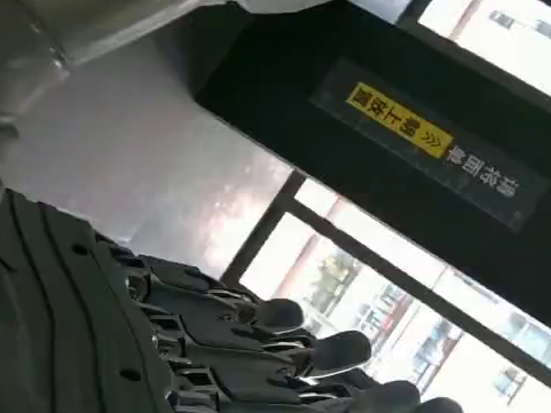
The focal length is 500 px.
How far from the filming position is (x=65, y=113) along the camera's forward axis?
1.120 ft

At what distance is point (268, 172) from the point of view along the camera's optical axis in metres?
0.712

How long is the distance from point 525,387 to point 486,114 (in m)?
2.307

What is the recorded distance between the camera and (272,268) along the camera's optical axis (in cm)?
264.3

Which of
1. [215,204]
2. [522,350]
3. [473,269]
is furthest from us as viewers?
[522,350]

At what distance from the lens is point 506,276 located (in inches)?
13.31

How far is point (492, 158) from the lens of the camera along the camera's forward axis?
13.87 inches

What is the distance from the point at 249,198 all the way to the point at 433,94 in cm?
37.7

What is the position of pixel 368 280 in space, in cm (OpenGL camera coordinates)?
(48.6, -38.8, -252.6)

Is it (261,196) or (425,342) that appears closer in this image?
(261,196)

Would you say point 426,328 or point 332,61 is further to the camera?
point 426,328

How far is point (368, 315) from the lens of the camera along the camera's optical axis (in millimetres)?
2494

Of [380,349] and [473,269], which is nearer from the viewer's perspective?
[473,269]

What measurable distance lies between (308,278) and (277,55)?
2264mm

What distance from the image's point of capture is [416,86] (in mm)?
379

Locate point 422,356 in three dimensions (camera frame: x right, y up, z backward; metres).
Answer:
(0.735, -0.754, -2.375)

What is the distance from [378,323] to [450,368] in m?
0.422

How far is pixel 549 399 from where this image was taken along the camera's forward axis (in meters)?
2.144

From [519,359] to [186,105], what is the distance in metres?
2.319

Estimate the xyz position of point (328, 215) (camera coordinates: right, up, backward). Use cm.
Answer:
(29.0, -5.1, -266.2)

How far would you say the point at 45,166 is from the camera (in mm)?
355

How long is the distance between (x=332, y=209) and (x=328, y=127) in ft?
7.480

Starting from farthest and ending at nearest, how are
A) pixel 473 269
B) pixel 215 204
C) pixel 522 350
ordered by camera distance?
pixel 522 350, pixel 215 204, pixel 473 269
